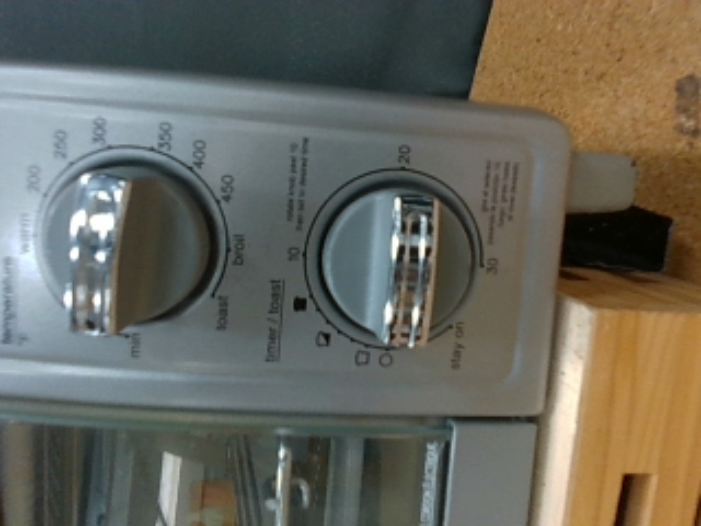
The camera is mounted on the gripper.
Pixel (128, 364) is at a depth of 15.8 cm.
The z-distance from the camera to pixel (296, 275) is 15.8 cm.
From pixel (423, 99) to pixel (618, 200) it is 7.0 cm.
